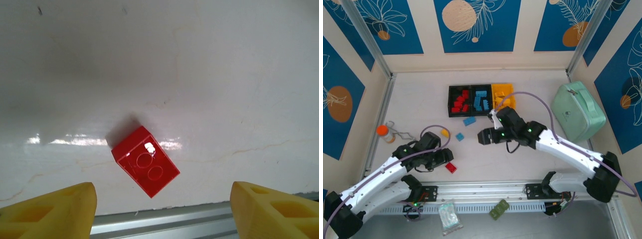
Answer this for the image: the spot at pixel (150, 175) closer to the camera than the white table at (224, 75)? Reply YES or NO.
YES.
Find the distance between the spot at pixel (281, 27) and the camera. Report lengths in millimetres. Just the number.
192
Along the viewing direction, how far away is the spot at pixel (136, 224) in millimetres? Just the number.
191
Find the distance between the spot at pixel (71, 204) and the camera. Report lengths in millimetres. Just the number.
72
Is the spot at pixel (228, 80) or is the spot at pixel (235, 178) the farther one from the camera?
spot at pixel (235, 178)
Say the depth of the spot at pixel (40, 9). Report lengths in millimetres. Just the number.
113
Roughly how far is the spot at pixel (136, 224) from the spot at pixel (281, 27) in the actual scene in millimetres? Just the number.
241
